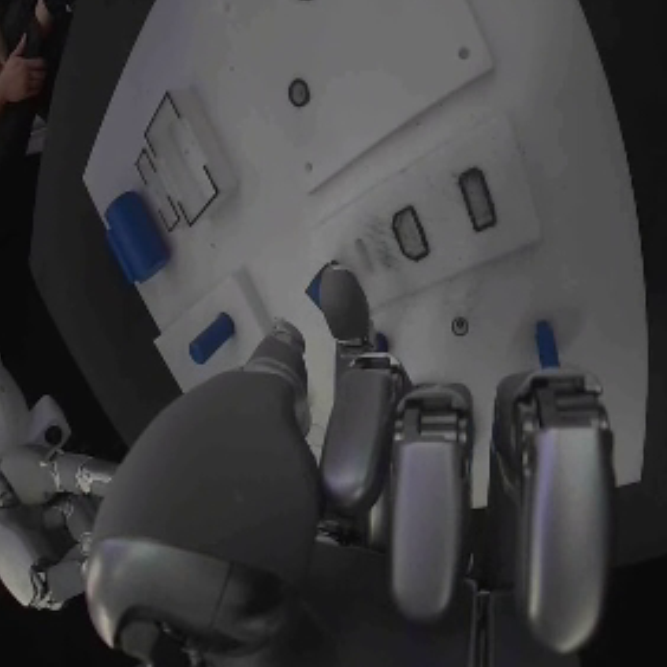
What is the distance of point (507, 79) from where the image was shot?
12.0 centimetres

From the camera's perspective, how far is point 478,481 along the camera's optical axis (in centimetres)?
21.4

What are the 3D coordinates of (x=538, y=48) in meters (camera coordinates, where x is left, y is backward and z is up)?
(-0.093, -0.108, 0.102)

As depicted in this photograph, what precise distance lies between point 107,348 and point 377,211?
0.432 metres

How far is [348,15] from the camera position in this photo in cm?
12.8

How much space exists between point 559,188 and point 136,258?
288mm

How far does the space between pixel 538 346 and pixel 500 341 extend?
2.8 cm

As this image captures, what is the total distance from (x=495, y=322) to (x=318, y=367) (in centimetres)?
12.6

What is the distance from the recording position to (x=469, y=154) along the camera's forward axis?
13.5 cm

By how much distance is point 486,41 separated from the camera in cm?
11.8

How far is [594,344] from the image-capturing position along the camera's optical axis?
14.8 centimetres

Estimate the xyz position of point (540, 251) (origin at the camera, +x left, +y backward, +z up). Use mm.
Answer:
(-105, -145, 34)

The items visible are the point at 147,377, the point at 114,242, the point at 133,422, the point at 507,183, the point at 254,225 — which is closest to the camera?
the point at 507,183

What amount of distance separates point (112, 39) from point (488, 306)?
0.337 metres

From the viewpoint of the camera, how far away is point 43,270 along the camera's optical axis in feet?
1.376

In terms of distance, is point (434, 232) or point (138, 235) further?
point (138, 235)

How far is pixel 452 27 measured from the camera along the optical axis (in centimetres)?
11.4

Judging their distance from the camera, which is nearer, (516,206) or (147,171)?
(516,206)

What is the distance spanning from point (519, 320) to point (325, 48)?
15.3cm

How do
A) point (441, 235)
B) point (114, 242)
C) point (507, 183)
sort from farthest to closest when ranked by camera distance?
point (114, 242), point (441, 235), point (507, 183)

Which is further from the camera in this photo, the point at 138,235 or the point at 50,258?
the point at 50,258

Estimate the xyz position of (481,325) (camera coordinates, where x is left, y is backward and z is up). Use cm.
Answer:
(-8.5, -17.5, 0.4)

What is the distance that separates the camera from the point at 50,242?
0.371 m
